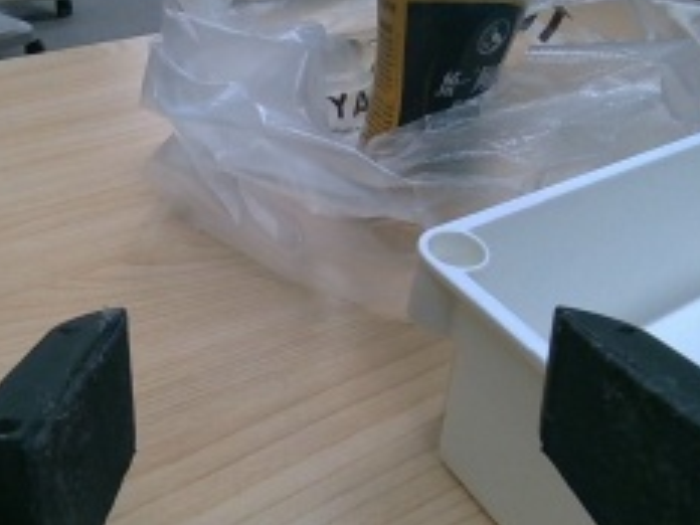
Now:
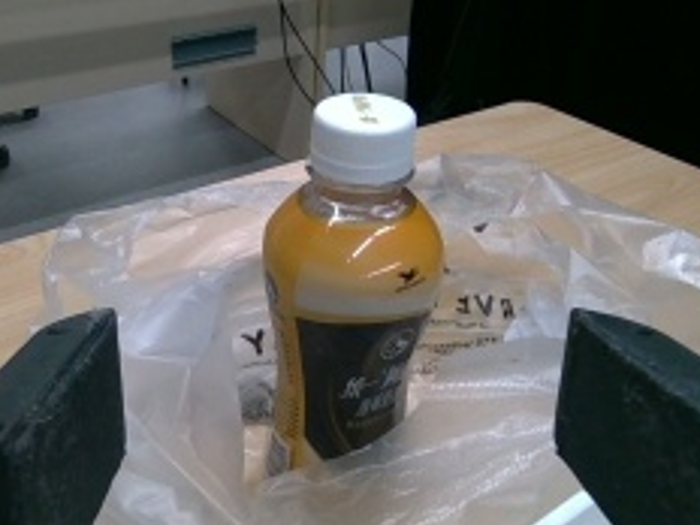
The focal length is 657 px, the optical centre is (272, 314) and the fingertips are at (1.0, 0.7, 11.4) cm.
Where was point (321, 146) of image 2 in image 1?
out of view
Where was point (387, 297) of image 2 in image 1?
out of view
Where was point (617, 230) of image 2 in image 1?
[684, 17]
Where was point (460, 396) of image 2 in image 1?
[552, 61]
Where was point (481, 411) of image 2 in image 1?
[572, 74]
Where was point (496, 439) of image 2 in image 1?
[587, 97]
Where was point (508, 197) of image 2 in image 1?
out of view
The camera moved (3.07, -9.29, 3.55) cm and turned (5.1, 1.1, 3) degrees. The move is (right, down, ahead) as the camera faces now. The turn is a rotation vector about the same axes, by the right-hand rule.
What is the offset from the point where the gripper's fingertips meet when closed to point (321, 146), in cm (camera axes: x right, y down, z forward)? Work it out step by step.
Match in image 1: out of view, so can't triangulate
Depth ≈ 18.4 cm
Right of the camera = (x − centre x) × depth / focal length = (321 − 272) × 18.4 / 657 = 1.4 cm
Down from the camera = (y − centre y) × depth / focal length = (146 − 314) × 18.4 / 657 = -4.7 cm
From the fingertips = (right, down, depth) − fingertips = (1.4, -4.7, 18.4) − (1.0, 0.7, 11.4) = (0.4, -5.4, 7.0) cm
Would closing now pinch that exact spot? no
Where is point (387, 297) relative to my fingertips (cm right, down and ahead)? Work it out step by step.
Match in image 1: out of view, so can't triangulate
Depth ≈ 19.4 cm
Right of the camera = (x − centre x) × depth / focal length = (387 − 272) × 19.4 / 657 = 3.4 cm
Down from the camera = (y − centre y) × depth / focal length = (297 − 314) × 19.4 / 657 = -0.5 cm
From the fingertips = (right, down, depth) − fingertips = (3.4, -0.5, 19.4) − (1.0, 0.7, 11.4) = (2.4, -1.2, 8.0) cm
Would closing now pinch that exact spot? no
